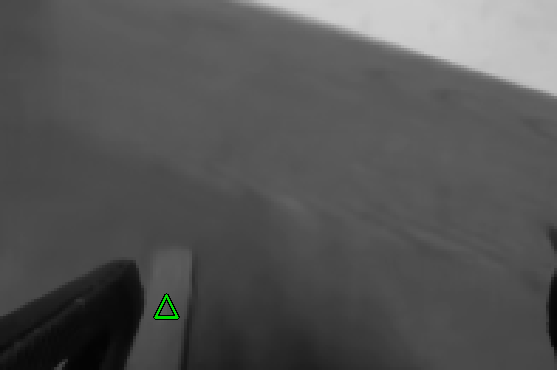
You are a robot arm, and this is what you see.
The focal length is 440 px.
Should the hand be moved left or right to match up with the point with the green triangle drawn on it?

left

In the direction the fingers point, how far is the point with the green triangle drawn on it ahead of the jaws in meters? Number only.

0.097

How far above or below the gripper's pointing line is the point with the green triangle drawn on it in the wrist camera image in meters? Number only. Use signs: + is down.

+0.115

